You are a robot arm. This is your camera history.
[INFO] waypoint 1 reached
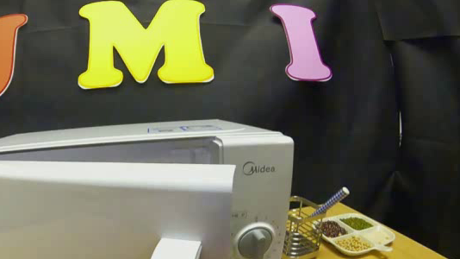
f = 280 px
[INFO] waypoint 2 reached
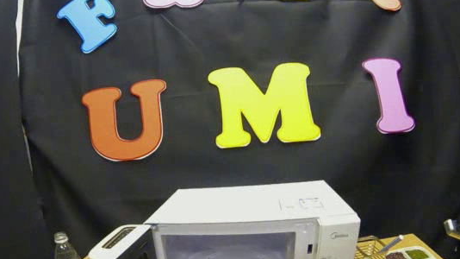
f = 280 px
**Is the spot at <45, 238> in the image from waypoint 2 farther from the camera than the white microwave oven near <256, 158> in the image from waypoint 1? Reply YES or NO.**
YES

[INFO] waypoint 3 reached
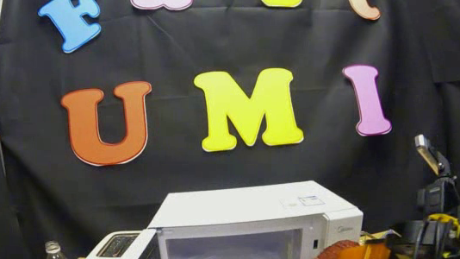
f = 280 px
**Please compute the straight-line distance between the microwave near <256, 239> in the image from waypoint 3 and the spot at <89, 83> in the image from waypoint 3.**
about 743 millimeters

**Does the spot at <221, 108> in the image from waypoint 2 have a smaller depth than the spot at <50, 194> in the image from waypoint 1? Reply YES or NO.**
NO

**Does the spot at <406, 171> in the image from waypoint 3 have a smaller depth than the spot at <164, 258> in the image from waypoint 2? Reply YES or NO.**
NO

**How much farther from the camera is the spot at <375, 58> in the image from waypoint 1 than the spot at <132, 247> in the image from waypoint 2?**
487 millimeters

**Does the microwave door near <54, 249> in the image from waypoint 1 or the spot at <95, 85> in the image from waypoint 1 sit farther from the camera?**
the spot at <95, 85> in the image from waypoint 1

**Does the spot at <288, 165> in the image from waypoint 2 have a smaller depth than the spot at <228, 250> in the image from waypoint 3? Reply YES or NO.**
NO

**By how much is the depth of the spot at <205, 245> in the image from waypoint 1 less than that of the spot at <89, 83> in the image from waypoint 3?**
692 millimeters

